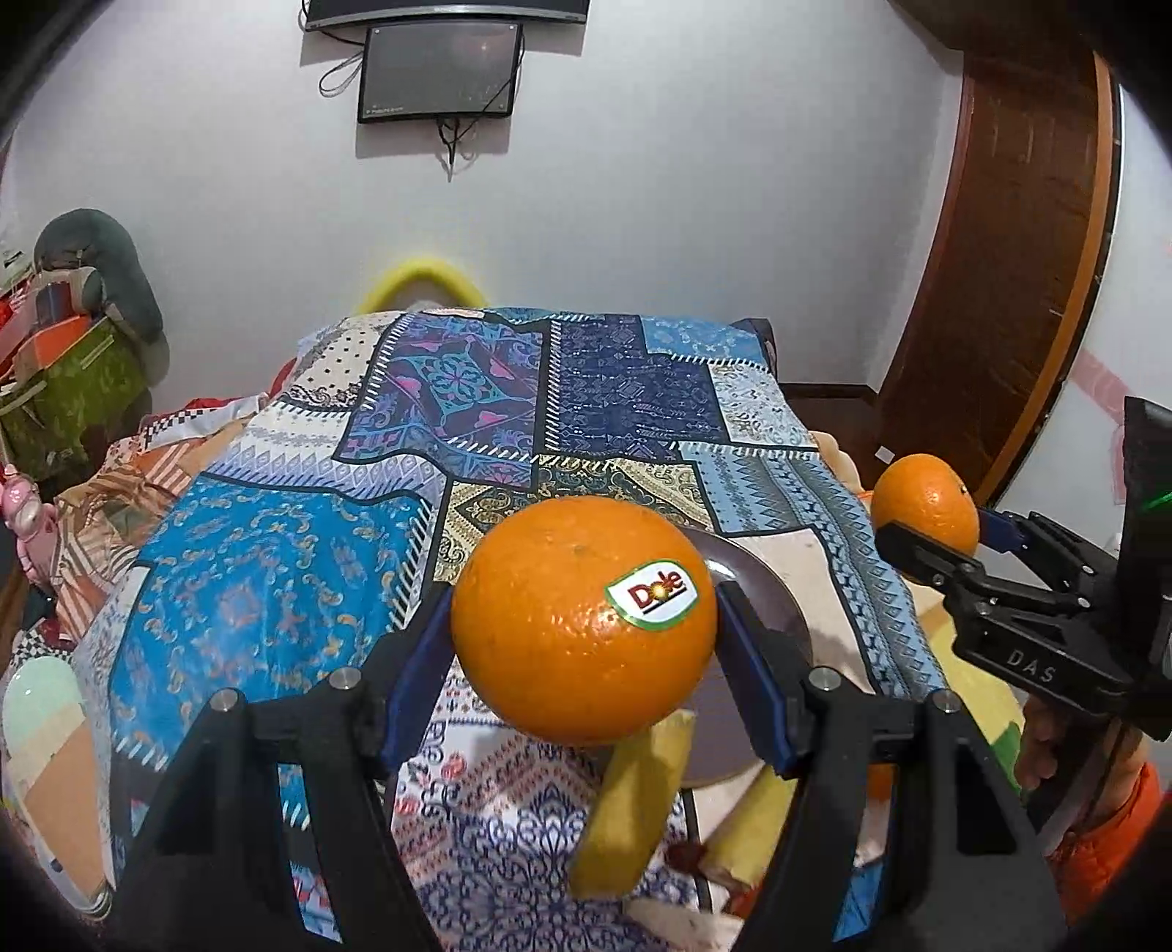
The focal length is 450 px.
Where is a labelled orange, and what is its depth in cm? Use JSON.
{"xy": [584, 606], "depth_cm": 8.7}
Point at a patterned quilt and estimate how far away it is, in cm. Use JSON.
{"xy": [409, 431], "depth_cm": 37.4}
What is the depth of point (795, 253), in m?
1.411
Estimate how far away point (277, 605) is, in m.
0.226
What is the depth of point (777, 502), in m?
0.418
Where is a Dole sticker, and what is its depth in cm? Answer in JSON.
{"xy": [657, 593], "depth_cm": 9.0}
